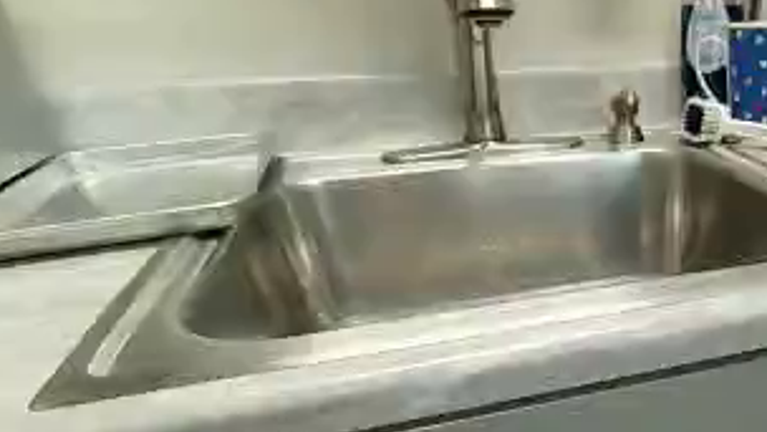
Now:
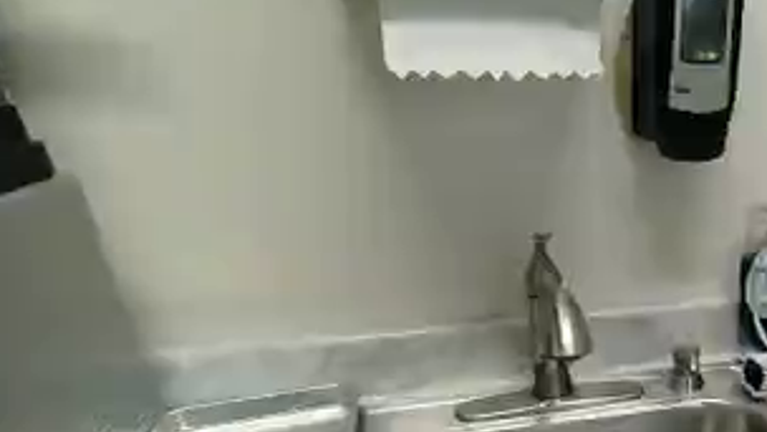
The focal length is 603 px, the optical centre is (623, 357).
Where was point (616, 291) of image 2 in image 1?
[551, 47]
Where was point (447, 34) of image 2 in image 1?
out of view
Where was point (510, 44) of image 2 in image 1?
out of view
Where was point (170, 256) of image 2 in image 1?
out of view
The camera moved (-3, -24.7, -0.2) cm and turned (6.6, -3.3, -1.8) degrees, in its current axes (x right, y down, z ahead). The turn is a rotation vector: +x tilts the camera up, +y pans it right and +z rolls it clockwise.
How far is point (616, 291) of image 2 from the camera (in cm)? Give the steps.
Match in image 1: (551, 47)
Lens distortion: small
With the camera's turn undone = (551, 47) rotated by (-6.6, 3.3, 1.8) degrees = (597, 130)
Shift in y = 130 − 291 = -161 px
Pixels from centre = 130 − 357 = -227 px
Depth = (focal length × move down − pixels from centre × move ahead) / shift = (603 × (-24.7) − (-227) × (-0.2)) / (-161) = (-14894.1 − 45.4) / (-161) = -14939.5 / (-161) = 92.8 cm
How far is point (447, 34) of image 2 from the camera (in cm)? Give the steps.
Match in image 1: out of view, so can't triangulate
Depth ≈ 55.0 cm
